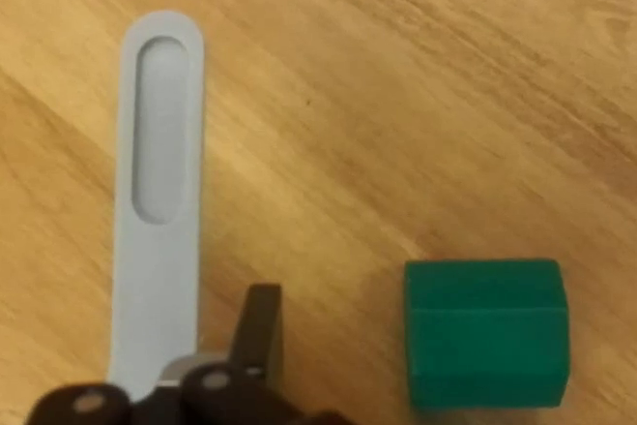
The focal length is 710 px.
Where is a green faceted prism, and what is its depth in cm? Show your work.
Location: (488, 336)
Opposite edges: (404, 336), (568, 332)
Apparent size = √((568 - 404)² + (336 - 332)²) = 164 px
True size ≈ 3.8 cm
Distance from the camera = focal length · true size / apparent size = 710 · 3.8 / 164 = 16.5 cm
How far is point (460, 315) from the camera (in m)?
0.168
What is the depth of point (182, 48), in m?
0.157
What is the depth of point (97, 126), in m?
0.214
